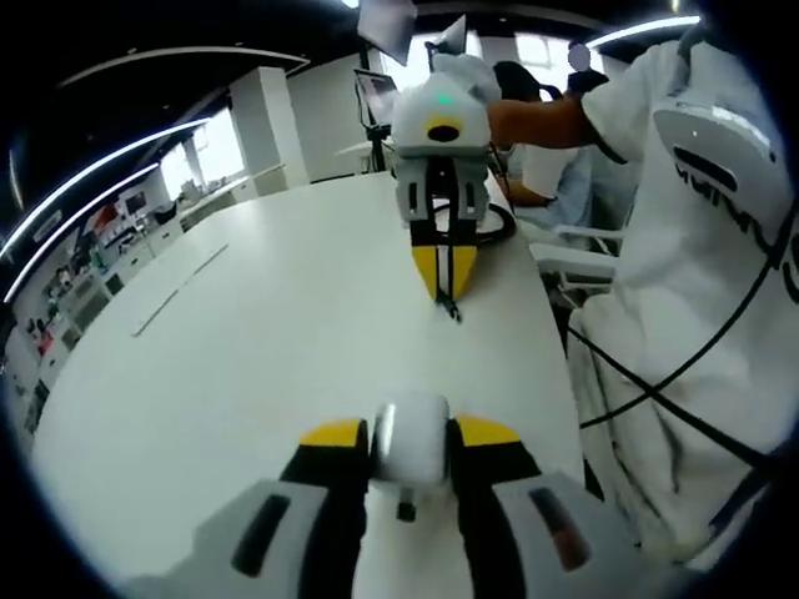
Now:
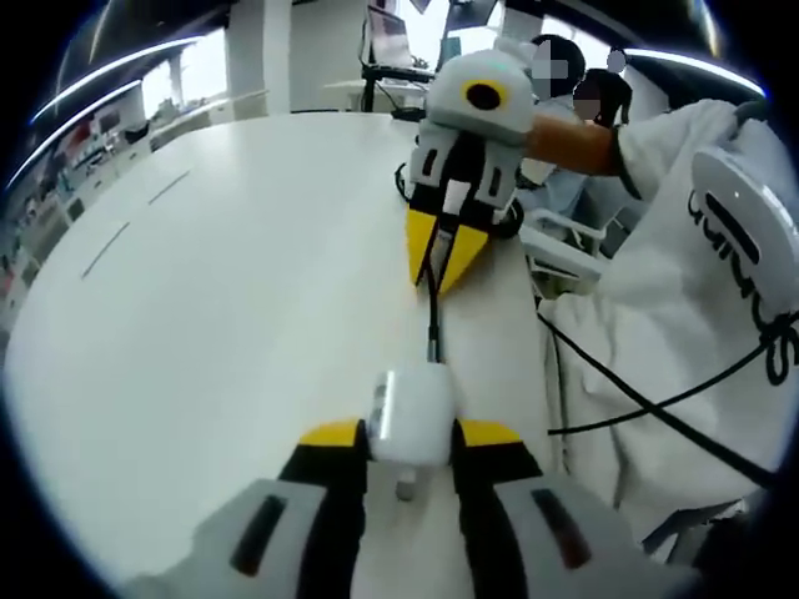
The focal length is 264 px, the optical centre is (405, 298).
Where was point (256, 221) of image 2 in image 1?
[292, 279]
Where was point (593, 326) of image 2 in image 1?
[621, 317]
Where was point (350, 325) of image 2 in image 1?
[378, 348]
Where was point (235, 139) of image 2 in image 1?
[261, 213]
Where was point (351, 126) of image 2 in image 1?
[365, 186]
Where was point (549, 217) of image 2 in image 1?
[569, 231]
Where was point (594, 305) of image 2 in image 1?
[618, 296]
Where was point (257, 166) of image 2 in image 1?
[286, 234]
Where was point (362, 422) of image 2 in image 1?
on the gripper
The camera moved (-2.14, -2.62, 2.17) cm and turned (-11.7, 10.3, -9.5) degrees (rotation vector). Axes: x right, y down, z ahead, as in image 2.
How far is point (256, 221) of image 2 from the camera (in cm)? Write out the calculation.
Match in image 1: (292, 279)
Lens distortion: too large to triangulate
Depth by eye ≈ 23.5 cm
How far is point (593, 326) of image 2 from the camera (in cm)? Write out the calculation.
Match in image 1: (621, 317)
Lens distortion: too large to triangulate
Depth by eye ≈ 26.7 cm
